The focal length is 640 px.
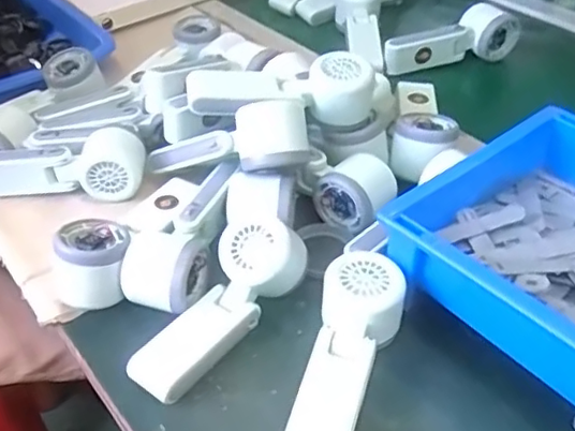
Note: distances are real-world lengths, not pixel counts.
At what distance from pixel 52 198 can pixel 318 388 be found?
330mm

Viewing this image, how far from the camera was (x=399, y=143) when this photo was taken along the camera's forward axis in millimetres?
597

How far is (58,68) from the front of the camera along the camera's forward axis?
693 mm

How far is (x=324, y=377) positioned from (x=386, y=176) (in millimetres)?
201

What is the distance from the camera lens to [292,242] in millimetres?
489

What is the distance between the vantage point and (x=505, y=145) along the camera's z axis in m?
0.526

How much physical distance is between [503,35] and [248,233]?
482 millimetres

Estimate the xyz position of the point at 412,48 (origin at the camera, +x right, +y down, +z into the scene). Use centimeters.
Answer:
(14.7, -19.7, 76.7)

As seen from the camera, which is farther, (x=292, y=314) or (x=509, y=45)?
(x=509, y=45)

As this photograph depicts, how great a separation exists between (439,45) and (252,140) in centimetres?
33.7

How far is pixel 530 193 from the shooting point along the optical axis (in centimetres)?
54.6

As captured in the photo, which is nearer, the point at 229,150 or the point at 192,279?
the point at 192,279

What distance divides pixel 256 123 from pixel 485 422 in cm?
28.7

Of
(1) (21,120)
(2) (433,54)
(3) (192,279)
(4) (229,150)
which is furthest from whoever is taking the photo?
(2) (433,54)

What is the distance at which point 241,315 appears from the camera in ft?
1.566

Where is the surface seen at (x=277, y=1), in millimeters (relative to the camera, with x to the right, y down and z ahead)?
(-15, -304, 911)

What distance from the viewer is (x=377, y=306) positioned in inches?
17.82

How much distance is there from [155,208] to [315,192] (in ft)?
0.471

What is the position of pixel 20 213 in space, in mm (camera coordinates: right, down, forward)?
(-251, -1, 590)

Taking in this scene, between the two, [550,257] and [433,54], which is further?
[433,54]

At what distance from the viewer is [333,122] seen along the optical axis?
0.588 metres

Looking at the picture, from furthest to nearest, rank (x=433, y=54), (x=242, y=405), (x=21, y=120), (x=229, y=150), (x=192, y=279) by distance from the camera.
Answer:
1. (x=433, y=54)
2. (x=21, y=120)
3. (x=229, y=150)
4. (x=192, y=279)
5. (x=242, y=405)

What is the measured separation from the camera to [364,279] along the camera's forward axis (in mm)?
464
